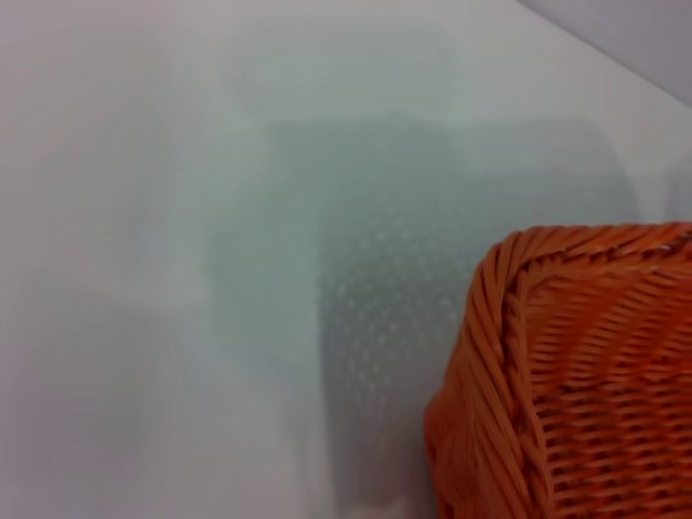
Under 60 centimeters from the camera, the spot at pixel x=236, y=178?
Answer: yes
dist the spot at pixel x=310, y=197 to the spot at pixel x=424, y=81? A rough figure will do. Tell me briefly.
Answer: Roughly 11 centimeters in a straight line.
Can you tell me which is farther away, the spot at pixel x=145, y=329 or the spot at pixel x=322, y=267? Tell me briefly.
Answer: Farther: the spot at pixel x=322, y=267
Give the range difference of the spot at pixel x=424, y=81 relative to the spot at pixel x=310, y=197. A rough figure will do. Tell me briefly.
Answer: Roughly 7 centimeters farther from the camera.
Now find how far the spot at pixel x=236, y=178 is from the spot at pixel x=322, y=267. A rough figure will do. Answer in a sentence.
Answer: It comes to 4 centimeters.
